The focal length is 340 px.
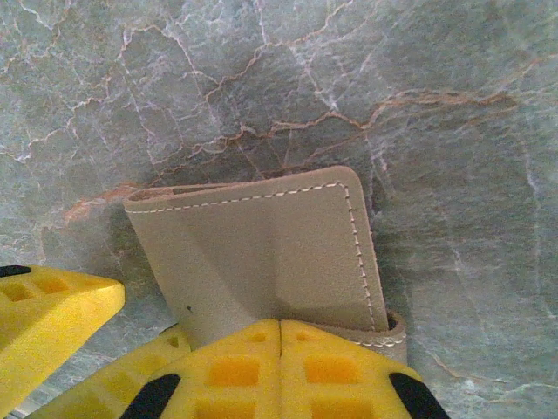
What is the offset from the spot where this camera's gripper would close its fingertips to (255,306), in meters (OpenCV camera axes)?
(-0.009, -0.005, 0.009)

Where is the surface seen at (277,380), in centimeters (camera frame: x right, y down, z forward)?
(-0.1, 3.2, 6.2)

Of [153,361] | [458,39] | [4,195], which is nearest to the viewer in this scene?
[458,39]

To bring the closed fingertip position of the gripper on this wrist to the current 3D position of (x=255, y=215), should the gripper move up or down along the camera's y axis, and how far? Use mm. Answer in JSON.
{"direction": "up", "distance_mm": 33}

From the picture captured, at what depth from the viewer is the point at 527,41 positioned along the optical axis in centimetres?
6.4

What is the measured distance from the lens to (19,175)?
0.147 metres

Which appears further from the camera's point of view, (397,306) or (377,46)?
(397,306)

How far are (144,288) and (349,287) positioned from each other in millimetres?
96

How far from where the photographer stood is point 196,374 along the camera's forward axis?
0.210 ft

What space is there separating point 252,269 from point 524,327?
0.073m

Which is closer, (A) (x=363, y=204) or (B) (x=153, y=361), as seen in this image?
(A) (x=363, y=204)

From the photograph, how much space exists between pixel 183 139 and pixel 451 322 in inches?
3.72

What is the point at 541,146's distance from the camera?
7.0 centimetres

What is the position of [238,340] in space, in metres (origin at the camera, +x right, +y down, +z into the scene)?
(-0.010, 0.030, 0.077)

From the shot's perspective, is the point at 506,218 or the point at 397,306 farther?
the point at 397,306

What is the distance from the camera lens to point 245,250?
3.73 inches

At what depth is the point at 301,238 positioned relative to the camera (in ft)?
0.283

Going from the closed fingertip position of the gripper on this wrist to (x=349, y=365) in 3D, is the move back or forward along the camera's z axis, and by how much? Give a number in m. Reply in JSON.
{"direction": "back", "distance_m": 0.023}

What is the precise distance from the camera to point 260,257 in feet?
0.307

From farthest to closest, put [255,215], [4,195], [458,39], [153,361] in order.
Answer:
[4,195], [153,361], [255,215], [458,39]

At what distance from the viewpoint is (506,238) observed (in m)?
0.080

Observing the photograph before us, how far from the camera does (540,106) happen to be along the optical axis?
0.221ft

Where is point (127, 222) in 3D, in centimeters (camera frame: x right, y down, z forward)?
(-6.0, 0.6, 13.1)

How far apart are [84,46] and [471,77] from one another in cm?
10.9

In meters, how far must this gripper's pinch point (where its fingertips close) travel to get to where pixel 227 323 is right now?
0.025

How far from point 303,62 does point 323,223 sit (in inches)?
1.53

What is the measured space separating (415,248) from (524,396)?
0.054 metres
